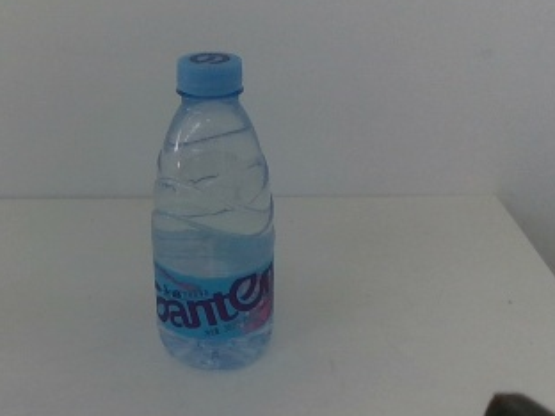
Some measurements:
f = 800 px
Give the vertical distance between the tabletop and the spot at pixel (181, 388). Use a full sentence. Relative to the tabletop, the height of the spot at pixel (181, 388) is 0 cm.
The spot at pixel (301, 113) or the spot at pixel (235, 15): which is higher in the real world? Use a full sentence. Of the spot at pixel (301, 113) and the spot at pixel (235, 15), the spot at pixel (235, 15) is higher.
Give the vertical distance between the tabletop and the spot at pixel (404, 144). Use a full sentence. Relative to the tabletop, the height of the spot at pixel (404, 144) is 5 cm.
